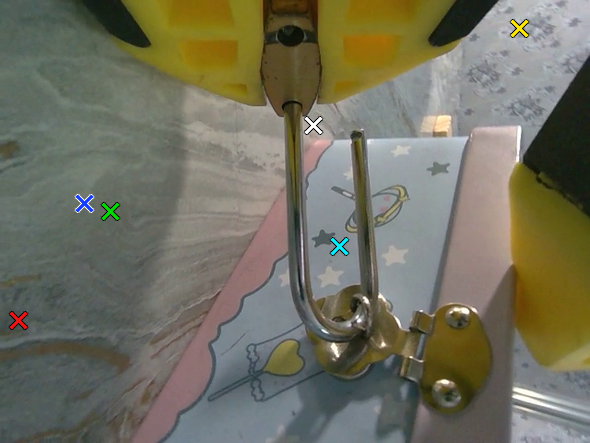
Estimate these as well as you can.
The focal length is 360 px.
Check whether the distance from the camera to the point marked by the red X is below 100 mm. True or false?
true

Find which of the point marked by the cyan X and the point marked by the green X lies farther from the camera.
the point marked by the cyan X

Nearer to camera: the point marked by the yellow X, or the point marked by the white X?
the point marked by the white X

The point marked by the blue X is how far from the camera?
69 mm

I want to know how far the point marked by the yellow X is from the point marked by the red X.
664 mm

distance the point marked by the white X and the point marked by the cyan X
63 mm

